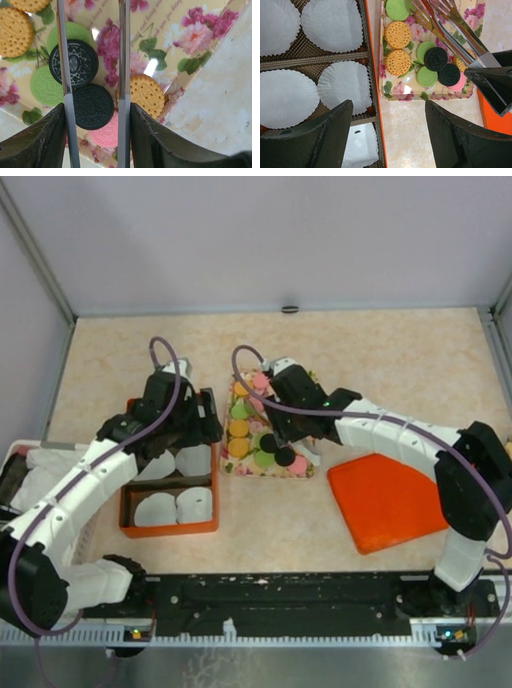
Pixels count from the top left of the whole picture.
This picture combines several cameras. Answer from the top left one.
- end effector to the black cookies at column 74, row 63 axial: 0.06 m.
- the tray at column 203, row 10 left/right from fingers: 0.10 m right.
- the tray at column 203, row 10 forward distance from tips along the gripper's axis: 0.10 m.
